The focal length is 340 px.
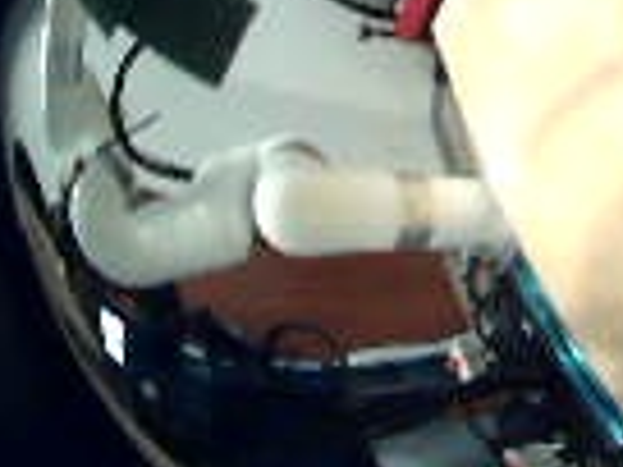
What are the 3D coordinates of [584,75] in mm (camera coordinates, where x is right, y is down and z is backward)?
(229, -131, -231)

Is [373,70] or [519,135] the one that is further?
[373,70]

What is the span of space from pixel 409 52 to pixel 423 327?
1.66 m

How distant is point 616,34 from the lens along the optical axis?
0.596ft

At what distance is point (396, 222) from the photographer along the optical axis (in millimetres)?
431

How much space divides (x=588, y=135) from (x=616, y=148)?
37 mm

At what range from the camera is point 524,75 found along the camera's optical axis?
0.33 m

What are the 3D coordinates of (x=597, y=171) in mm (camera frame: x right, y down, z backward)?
(227, -34, -233)

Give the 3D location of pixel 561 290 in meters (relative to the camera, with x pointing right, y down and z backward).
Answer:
(0.218, 0.075, -0.309)

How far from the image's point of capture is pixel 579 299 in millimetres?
284

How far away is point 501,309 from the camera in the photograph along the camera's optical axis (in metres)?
0.53

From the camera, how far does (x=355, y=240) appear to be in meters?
0.43

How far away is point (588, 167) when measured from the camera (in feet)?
0.80

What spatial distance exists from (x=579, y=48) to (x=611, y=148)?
0.11m

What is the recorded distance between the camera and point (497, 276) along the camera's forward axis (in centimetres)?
50.9

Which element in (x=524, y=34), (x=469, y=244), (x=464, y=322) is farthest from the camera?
(x=464, y=322)

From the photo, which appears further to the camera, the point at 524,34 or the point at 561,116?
the point at 524,34

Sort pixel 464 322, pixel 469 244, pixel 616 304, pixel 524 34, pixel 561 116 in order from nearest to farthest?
pixel 616 304 < pixel 561 116 < pixel 524 34 < pixel 469 244 < pixel 464 322

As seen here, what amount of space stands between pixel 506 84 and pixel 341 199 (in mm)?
239

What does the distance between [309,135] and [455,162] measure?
84.1 cm

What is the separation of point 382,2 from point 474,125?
1.59 m

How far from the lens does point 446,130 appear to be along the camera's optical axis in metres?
2.11

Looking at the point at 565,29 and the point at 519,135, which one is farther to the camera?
the point at 519,135
